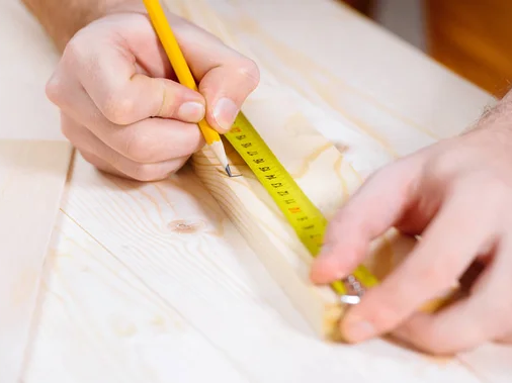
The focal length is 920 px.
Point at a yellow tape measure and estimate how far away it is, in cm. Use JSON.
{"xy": [289, 199], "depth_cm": 49.4}
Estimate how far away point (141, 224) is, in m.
0.508
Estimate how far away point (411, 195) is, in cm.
45.6
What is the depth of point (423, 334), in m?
0.428
